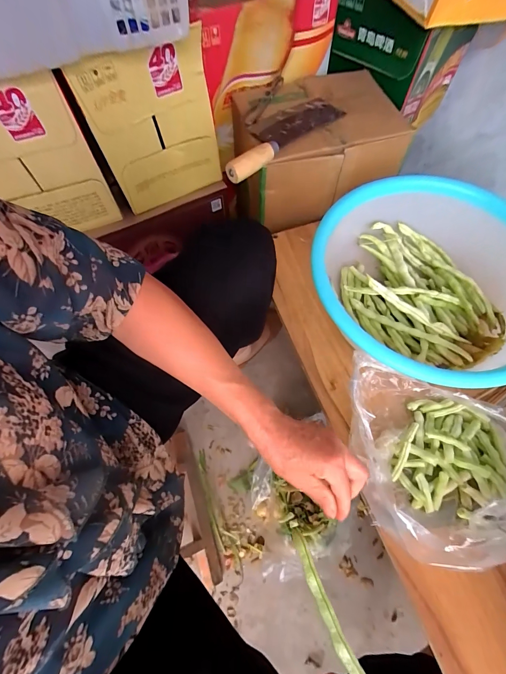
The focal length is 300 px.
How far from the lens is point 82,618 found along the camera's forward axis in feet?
0.792

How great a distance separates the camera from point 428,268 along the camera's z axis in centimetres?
55.3

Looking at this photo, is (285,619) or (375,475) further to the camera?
(285,619)

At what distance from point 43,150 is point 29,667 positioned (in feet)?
2.072

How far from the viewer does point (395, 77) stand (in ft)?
2.054

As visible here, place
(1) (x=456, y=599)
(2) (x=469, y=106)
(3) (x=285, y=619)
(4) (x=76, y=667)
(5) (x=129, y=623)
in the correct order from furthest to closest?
(2) (x=469, y=106) > (3) (x=285, y=619) > (1) (x=456, y=599) > (5) (x=129, y=623) > (4) (x=76, y=667)

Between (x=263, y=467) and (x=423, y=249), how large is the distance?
0.533m

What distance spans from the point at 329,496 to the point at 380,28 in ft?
2.648

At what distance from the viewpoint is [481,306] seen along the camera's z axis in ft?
1.633

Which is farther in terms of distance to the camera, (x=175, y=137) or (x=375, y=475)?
(x=175, y=137)

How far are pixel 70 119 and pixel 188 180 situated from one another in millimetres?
222

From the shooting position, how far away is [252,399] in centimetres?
31.4

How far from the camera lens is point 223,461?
2.336 ft

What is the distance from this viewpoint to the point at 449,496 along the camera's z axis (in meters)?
0.398

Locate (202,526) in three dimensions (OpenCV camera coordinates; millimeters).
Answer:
(-106, 415, 628)

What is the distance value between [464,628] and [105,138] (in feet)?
2.854

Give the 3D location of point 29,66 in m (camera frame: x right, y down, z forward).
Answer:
(-0.280, -0.337, 0.420)

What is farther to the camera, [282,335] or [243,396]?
[282,335]

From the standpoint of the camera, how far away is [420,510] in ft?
1.280

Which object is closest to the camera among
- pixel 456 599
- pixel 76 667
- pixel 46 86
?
pixel 76 667

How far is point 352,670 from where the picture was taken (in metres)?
0.226

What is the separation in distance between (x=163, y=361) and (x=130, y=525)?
0.506 ft

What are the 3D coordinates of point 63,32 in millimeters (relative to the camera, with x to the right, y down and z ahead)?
(-227, -364, 404)
